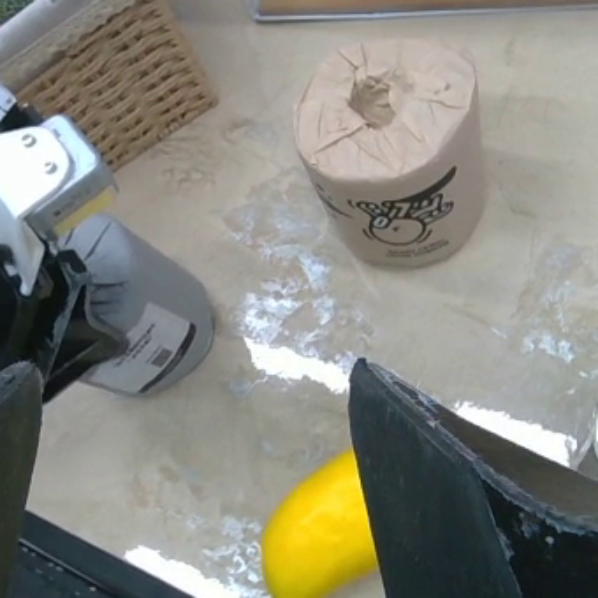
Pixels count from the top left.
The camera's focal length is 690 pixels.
> If you extend the line from the tan printed roll near (x=389, y=153) through the grey paper towel roll near (x=143, y=313) beyond the grey paper towel roll near (x=143, y=313), does it keep heading right or left horizontally?
left
> Of the tan printed roll near (x=389, y=153) and the grey paper towel roll near (x=143, y=313), how many sit further right in the photo than the grey paper towel roll near (x=143, y=313): none or one?
one
